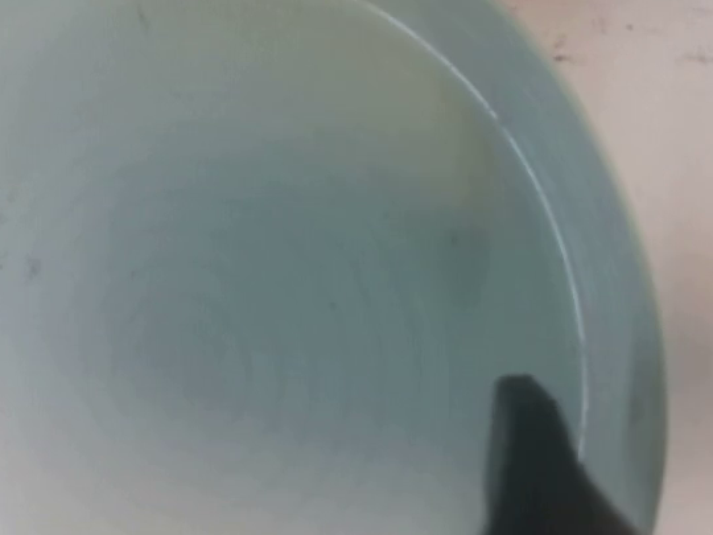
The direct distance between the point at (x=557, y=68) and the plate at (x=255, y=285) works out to 7.4 cm.
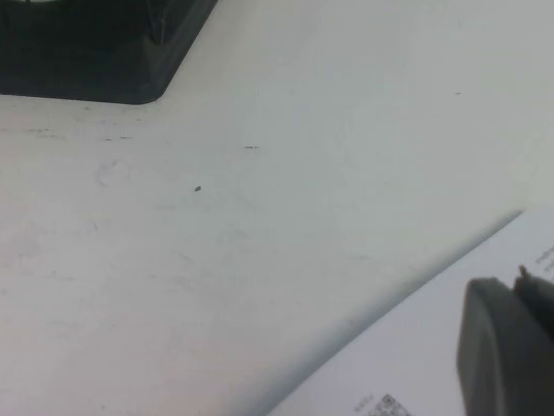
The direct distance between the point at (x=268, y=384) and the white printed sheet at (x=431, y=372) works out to 6.4 cm.
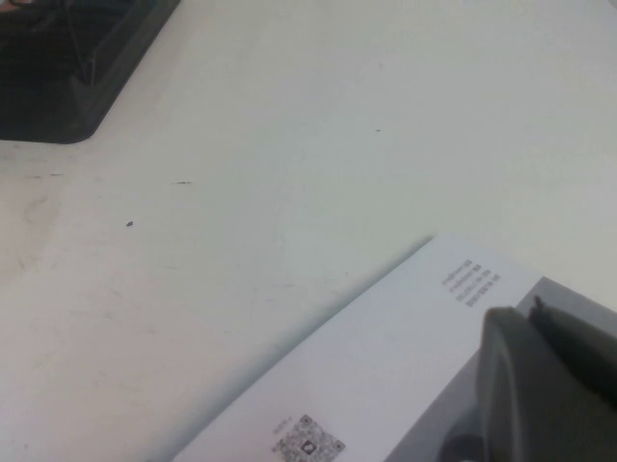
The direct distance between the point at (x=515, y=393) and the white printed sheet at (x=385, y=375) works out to 16.5 cm.
